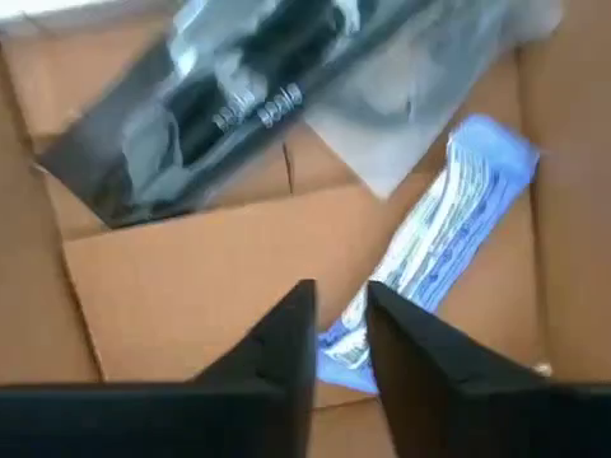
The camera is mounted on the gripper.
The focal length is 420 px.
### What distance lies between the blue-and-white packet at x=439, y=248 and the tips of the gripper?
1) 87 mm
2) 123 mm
1

